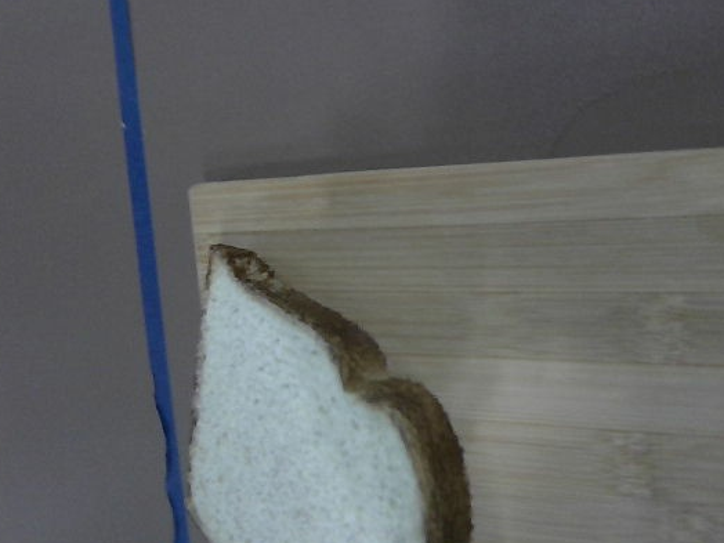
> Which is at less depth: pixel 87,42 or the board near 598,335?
I'd say the board near 598,335.
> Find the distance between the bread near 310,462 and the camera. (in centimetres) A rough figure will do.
14 centimetres.
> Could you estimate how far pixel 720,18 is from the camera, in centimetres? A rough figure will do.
I'd say 19 centimetres.
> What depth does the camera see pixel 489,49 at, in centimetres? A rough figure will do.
Roughly 22 centimetres from the viewpoint.
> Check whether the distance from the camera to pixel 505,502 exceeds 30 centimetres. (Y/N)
N
